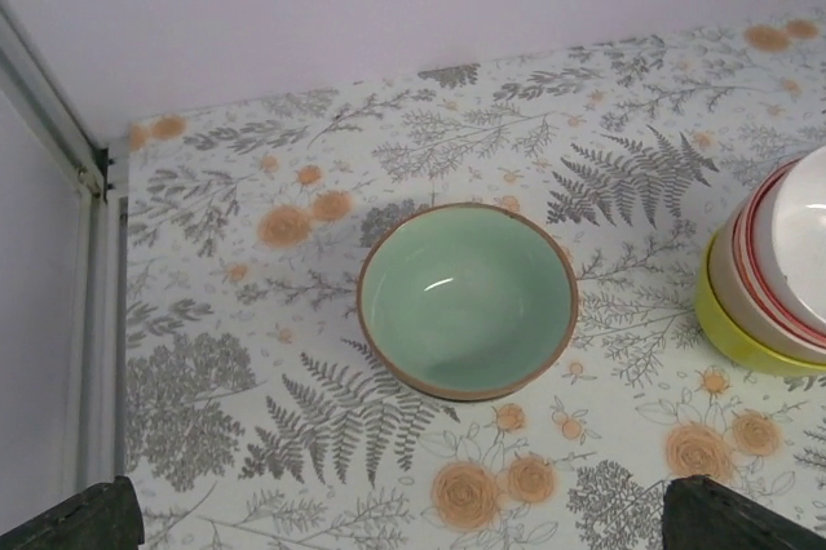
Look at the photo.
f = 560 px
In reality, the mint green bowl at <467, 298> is 4.7 inches wide.
